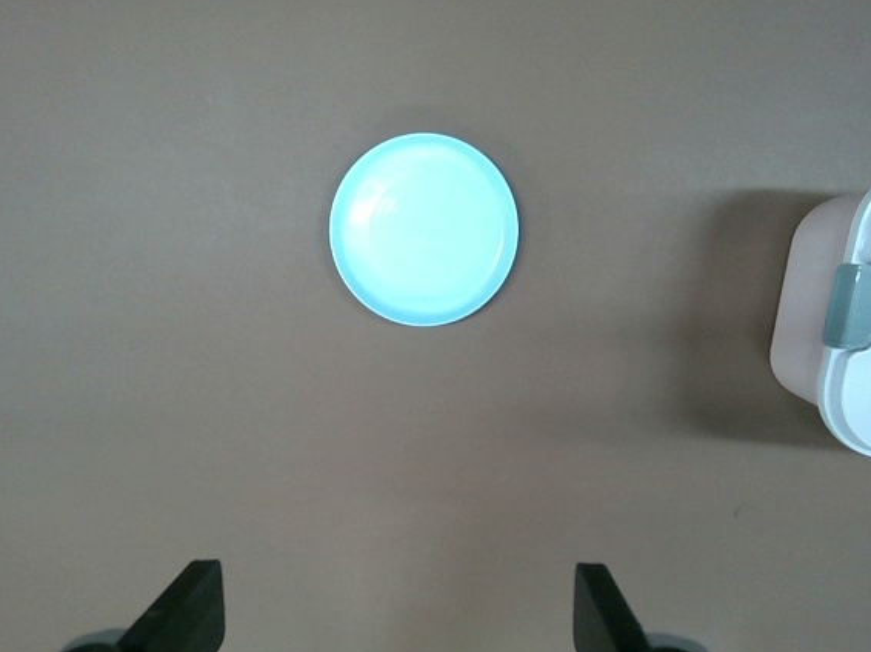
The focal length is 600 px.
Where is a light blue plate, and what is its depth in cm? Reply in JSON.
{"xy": [425, 226], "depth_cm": 59.4}
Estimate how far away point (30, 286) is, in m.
0.625
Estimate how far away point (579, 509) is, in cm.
65.6
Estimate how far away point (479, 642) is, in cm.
69.3
